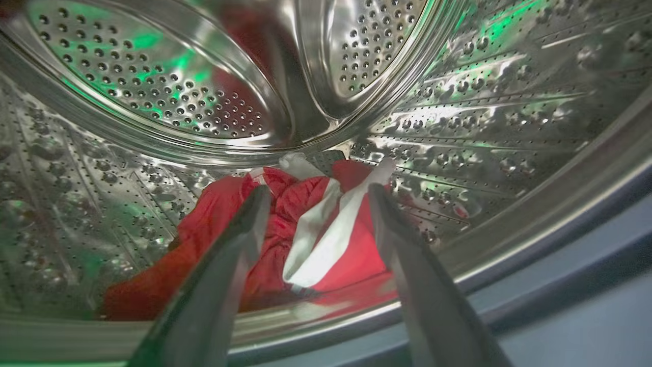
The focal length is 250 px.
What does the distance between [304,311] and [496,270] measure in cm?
12.0

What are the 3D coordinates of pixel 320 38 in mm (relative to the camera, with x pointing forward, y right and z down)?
(327, -5, -183)

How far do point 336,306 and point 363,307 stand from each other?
0.018 meters

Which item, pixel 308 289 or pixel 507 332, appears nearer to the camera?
pixel 507 332

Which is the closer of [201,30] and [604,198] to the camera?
[604,198]

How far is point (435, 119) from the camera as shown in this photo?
33.4 cm

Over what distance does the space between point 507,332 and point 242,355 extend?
14.5 cm

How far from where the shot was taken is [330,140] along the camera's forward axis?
412 mm

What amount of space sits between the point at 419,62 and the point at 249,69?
24.2cm

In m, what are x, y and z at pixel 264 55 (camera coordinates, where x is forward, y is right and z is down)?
(0.328, -0.079, -0.161)

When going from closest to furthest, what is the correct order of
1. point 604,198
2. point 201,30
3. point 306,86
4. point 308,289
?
point 604,198
point 308,289
point 201,30
point 306,86

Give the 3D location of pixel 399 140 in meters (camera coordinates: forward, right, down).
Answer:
(0.362, 0.108, -0.054)

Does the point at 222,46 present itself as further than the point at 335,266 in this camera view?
Yes

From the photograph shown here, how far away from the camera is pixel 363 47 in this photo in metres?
0.352

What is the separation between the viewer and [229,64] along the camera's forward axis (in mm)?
327

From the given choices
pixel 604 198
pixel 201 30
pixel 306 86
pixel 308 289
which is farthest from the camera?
pixel 306 86

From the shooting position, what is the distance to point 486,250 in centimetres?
15.1

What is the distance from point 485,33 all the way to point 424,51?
0.080m

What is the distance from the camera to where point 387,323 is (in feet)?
0.500

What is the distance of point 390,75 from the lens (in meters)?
0.382

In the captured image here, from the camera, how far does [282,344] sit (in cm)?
15.2

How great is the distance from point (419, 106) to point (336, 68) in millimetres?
131

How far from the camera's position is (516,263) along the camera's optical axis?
13.4 centimetres
